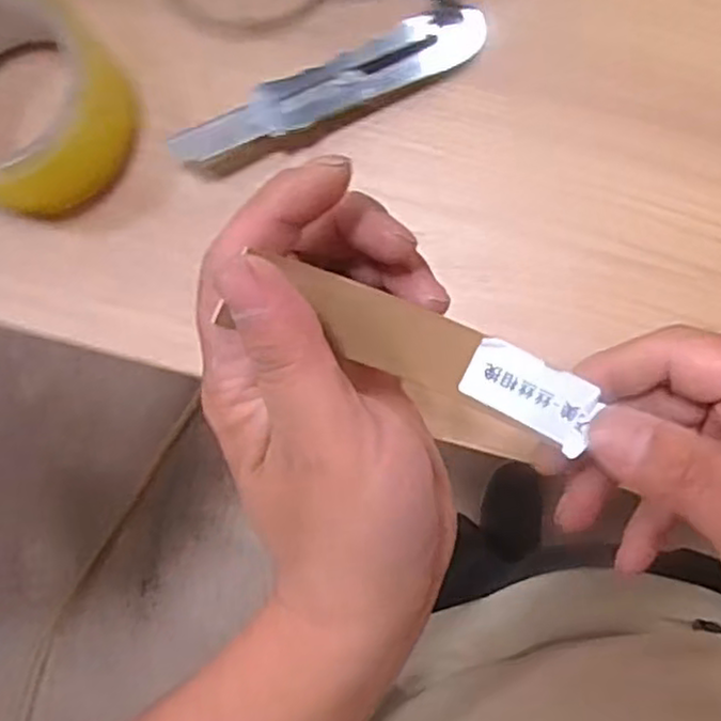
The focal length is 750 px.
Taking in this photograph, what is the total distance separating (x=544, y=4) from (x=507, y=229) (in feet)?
0.37

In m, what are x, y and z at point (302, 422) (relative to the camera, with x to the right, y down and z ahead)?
(-0.014, 0.016, 0.198)

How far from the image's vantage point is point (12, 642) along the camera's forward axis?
1307 mm

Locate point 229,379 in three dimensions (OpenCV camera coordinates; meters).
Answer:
(-0.035, 0.006, 0.212)

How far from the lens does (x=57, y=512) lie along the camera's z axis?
1.34m

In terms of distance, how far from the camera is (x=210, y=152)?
385mm

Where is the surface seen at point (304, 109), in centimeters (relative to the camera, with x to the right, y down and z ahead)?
(-2.5, -12.3, 38.9)

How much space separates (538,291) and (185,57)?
0.21m

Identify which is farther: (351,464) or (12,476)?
(12,476)

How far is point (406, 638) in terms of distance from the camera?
233 mm

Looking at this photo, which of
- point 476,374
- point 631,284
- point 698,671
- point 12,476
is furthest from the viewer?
point 12,476

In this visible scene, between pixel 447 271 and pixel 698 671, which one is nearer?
pixel 698 671

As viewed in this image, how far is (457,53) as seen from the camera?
39.1 cm

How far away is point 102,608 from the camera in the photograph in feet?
4.25

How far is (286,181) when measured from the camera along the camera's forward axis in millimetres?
199

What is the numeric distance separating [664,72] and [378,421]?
0.895 feet

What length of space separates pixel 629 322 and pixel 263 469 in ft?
0.77

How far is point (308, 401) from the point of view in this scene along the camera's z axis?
0.20 meters

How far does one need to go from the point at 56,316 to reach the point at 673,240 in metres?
0.32

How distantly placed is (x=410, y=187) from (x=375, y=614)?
0.23 m

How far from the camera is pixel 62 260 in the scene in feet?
1.35

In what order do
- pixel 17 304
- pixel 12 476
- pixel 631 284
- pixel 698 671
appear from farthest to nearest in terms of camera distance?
1. pixel 12 476
2. pixel 17 304
3. pixel 631 284
4. pixel 698 671
